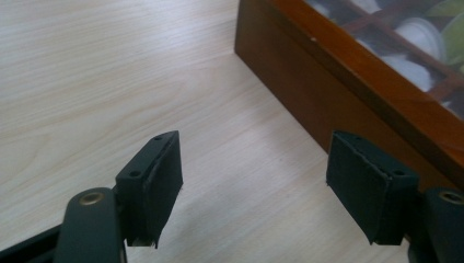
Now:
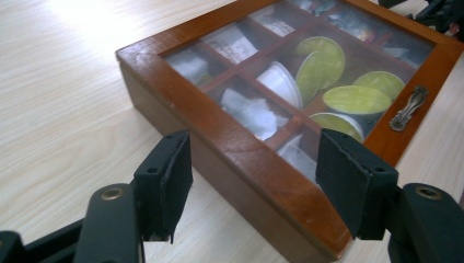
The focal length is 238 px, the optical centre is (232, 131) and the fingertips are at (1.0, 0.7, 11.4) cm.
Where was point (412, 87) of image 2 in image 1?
out of view
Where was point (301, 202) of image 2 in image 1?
out of view
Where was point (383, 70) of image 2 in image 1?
out of view
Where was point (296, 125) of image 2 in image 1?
[453, 86]
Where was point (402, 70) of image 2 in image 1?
out of view
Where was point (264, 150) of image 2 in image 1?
[426, 102]
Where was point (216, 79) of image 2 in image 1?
[351, 24]
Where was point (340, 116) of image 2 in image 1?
out of view
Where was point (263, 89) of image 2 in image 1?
[405, 43]
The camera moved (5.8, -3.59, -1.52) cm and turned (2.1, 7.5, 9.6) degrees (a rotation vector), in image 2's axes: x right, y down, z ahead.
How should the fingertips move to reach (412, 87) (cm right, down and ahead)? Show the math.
In image 1: out of view, so can't triangulate
Depth ≈ 19.1 cm
Right of the camera ≈ 14.6 cm
Down from the camera ≈ -3.6 cm
Offset = (right, down, depth) - fingertips = (14.6, -3.6, 19.1) - (1.0, 0.7, 11.4) = (13.6, -4.3, 7.7) cm
Would closing now pinch that exact spot? no
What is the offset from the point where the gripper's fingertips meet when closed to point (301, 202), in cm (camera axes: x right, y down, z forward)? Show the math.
In image 1: out of view, so can't triangulate
Depth ≈ 12.7 cm
Right of the camera = (x - centre x) · depth / focal length = (301 - 232) · 12.7 / 238 = 3.7 cm
Down from the camera = (y - centre y) · depth / focal length = (202 - 131) · 12.7 / 238 = 3.8 cm
Offset = (right, down, depth) - fingertips = (3.7, 3.8, 12.7) - (1.0, 0.7, 11.4) = (2.7, 3.1, 1.3) cm
Would closing now pinch that exact spot? no
